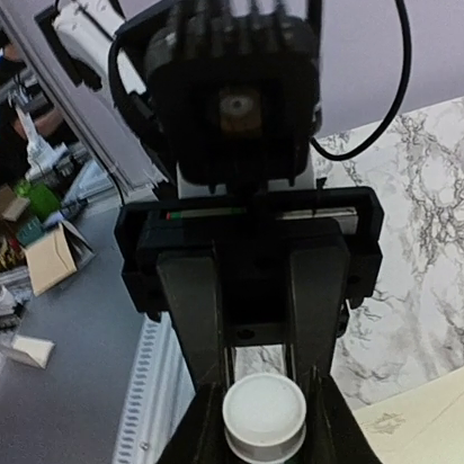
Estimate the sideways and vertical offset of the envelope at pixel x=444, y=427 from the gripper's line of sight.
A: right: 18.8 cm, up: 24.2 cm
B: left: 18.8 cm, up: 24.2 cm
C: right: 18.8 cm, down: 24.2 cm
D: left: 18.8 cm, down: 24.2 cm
C: right: 18.8 cm, down: 24.2 cm
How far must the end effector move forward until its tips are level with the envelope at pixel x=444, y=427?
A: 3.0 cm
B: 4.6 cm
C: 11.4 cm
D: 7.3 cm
C: 11.4 cm
